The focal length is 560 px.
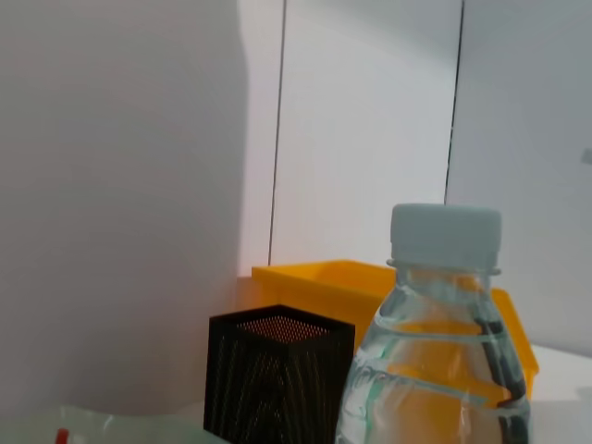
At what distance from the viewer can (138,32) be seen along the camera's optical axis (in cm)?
42.7

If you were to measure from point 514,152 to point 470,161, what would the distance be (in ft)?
0.20

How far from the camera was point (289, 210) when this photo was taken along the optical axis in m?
0.58

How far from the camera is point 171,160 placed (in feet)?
1.51

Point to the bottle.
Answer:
(436, 351)

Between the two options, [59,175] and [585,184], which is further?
[585,184]

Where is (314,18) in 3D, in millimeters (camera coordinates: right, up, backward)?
(26, 210, -579)

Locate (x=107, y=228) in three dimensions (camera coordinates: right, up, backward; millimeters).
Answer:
(-136, -3, -423)

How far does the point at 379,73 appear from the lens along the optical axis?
0.68 meters

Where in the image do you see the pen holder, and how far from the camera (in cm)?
(277, 376), 33.6 cm

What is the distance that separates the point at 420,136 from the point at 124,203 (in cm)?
47.2

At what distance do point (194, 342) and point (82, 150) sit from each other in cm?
19.6

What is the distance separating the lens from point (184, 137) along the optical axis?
0.47 m

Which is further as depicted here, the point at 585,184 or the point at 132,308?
the point at 585,184

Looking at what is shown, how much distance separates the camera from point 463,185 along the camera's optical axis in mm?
841

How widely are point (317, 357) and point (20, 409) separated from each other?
0.21 meters

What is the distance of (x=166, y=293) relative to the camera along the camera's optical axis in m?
0.47

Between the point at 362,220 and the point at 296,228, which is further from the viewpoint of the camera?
the point at 362,220

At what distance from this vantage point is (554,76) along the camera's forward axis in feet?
2.52
